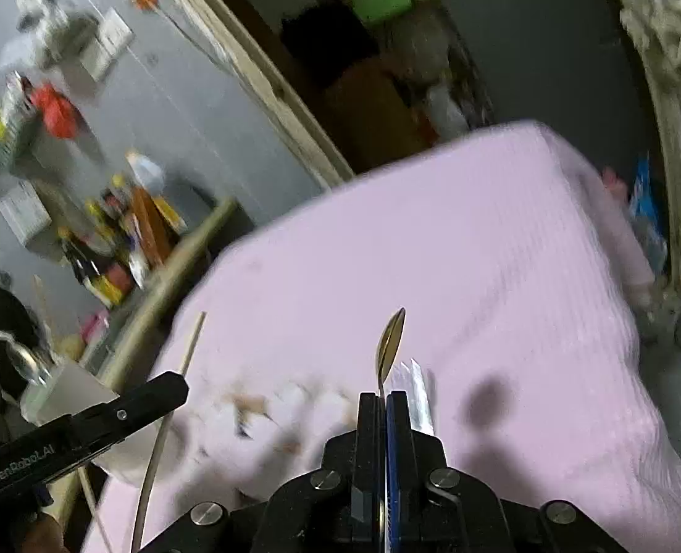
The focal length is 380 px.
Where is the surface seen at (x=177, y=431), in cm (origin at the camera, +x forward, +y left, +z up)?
(30.0, 15.0, -13.5)

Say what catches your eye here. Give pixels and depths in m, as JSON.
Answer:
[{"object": "gold spoon", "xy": [392, 336], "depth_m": 0.134}]

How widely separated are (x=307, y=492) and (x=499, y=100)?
3.441ft

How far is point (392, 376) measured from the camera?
0.199 meters

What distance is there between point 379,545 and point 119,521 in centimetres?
34.0

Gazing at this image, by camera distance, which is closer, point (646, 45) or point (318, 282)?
point (318, 282)

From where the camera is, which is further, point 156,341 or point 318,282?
point 156,341

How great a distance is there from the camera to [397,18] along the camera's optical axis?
1478 millimetres

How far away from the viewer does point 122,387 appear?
523 mm

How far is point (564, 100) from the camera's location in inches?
32.20

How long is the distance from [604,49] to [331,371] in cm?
105.7

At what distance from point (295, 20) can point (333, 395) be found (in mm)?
1802

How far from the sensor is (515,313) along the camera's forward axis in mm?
183

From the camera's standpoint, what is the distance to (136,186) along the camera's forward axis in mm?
771

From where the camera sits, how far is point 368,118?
1.475m

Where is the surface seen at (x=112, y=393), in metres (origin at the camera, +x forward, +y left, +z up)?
(0.270, 0.197, -0.094)

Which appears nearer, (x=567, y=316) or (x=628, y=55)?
(x=567, y=316)

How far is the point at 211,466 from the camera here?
0.774 ft
